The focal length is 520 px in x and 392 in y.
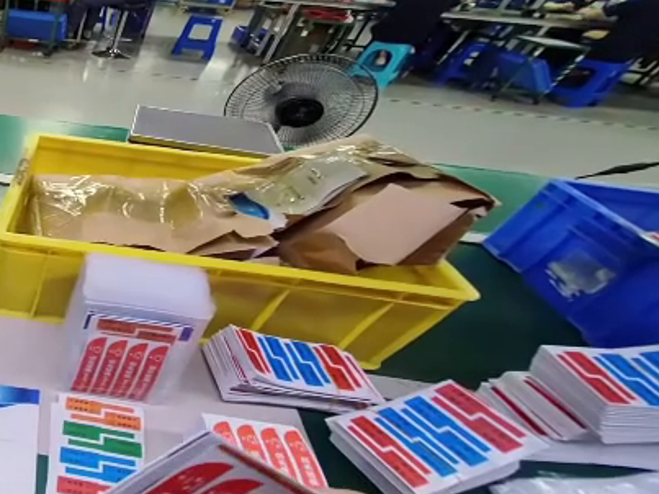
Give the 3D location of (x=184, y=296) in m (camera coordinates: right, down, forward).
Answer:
(-0.108, 0.061, 0.498)

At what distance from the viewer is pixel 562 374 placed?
752 millimetres

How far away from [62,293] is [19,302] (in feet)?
0.182

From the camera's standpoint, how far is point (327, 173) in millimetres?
724

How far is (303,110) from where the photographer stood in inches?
58.94

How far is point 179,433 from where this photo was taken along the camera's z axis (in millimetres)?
520

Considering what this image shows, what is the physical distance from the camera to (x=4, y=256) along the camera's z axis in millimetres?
477

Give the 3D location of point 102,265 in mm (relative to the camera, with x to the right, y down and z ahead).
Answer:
(-180, 26, 482)

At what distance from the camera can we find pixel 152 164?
0.775 metres

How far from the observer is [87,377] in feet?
1.594

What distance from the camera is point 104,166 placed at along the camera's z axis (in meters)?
0.745

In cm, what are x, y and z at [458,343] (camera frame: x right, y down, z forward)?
(20.3, 23.5, 128.7)

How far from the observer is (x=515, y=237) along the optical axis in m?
1.189

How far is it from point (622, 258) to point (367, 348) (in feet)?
1.445
